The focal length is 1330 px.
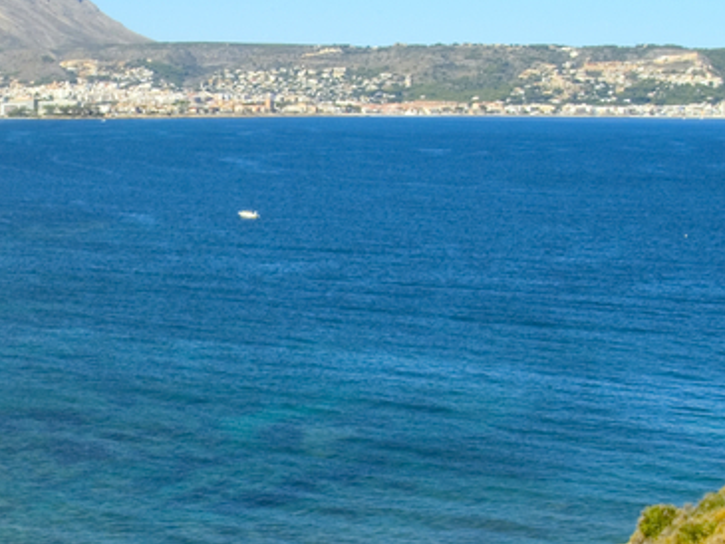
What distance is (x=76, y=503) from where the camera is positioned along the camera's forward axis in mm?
37019

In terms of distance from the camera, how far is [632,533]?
3681 cm

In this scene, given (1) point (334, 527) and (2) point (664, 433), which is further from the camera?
(2) point (664, 433)

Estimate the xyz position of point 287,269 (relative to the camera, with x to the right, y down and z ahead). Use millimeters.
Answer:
(-4557, -168, 79779)

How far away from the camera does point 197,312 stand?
65.2 metres

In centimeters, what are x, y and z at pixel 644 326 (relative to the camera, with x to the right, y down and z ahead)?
(1270, 254, 6497)

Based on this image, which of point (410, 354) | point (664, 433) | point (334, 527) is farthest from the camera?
point (410, 354)

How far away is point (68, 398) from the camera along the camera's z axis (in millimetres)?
47728

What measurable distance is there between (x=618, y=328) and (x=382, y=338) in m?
11.4

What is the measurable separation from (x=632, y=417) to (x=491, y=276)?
30138 millimetres

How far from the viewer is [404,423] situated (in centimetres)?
4613

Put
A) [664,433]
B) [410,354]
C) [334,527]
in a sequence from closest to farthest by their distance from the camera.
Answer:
[334,527], [664,433], [410,354]

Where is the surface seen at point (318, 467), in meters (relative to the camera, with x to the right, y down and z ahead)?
(-1.38, 5.98, 41.04)

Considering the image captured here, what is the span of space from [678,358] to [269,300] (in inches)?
812

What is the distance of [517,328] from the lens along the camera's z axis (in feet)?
206

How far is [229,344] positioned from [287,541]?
23.5 metres

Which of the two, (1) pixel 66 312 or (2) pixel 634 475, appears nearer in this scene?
(2) pixel 634 475

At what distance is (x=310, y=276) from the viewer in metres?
76.7

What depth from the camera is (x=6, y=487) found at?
37775mm

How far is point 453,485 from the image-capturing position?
39935mm

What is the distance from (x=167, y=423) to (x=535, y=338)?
70.1 feet

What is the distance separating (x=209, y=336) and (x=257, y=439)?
16.3 metres
